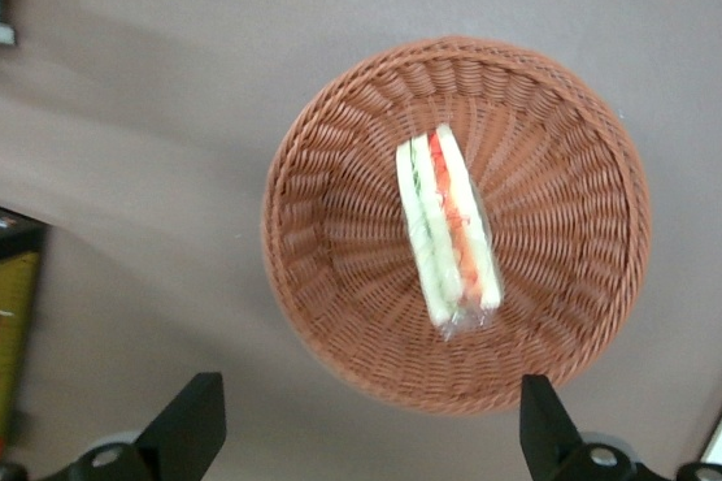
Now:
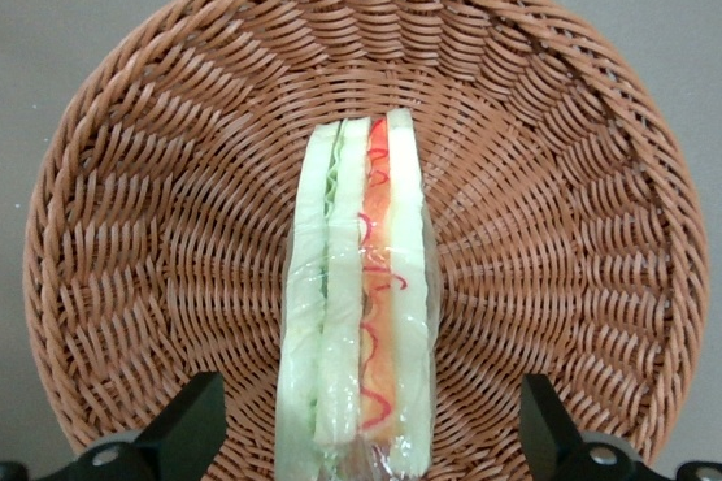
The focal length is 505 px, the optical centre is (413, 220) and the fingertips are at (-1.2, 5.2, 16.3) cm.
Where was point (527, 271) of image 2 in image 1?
[542, 199]
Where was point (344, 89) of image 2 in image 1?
[406, 120]
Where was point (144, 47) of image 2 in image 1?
[301, 132]
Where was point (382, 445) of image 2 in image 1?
[476, 296]
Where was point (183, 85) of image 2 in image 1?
[320, 144]
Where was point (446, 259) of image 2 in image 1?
[490, 203]
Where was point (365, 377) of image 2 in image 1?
[460, 267]
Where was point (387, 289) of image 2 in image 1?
[460, 226]
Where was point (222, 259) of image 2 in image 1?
[361, 237]
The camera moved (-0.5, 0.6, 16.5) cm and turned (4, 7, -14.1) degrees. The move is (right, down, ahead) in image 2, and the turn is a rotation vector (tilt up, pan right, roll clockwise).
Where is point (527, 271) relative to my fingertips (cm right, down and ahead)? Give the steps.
Match in image 1: (542, 199)
Lens distortion: small
Corrected for the turn = (542, 199) rotated by (-4, -7, 14.1) degrees = (476, 258)
Disparity in x = 476 − 527 = -51 px
Pixels from centre = 476 − 413 = 63 px
Depth = (focal length × move right − pixels from centre × move ahead) ÷ disparity = (505 × (-0.5) − 63 × 16.5) ÷ (-51) = (-252.5 − 1039.5) ÷ (-51) = -1292 ÷ (-51) = 25.3 cm
Right of the camera = (x − centre x) × depth ÷ focal length = (527 − 413) × 25.3 ÷ 505 = 5.7 cm
Down from the camera = (y − centre y) × depth ÷ focal length = (271 − 220) × 25.3 ÷ 505 = 2.6 cm
From the fingertips = (right, down, depth) − fingertips = (5.7, 2.6, 25.3) − (-1.2, 5.2, 16.3) = (6.9, -2.6, 9.0) cm
Between the fingers? no
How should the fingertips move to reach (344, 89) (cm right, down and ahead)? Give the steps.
Match in image 1: (406, 120)
Lens distortion: small
Corrected for the turn = (406, 120) rotated by (-4, -7, 14.1) degrees = (365, 149)
Disparity in y = 149 − 89 = 60 px
Pixels from centre = 149 − 220 = -71 px
Depth = (focal length × move down − pixels from centre × move ahead) ÷ disparity = (505 × 0.6 − (-71) × 16.5) ÷ 60 = (303 − (-1171.5)) ÷ 60 = 1474.5 ÷ 60 = 24.6 cm
Right of the camera = (x − centre x) × depth ÷ focal length = (344 − 413) × 24.6 ÷ 505 = -3.4 cm
Down from the camera = (y − centre y) × depth ÷ focal length = (89 − 220) × 24.6 ÷ 505 = -6.4 cm
From the fingertips = (right, down, depth) − fingertips = (-3.4, -6.4, 24.6) − (-1.2, 5.2, 16.3) = (-2.2, -11.6, 8.3) cm
Between the fingers? no
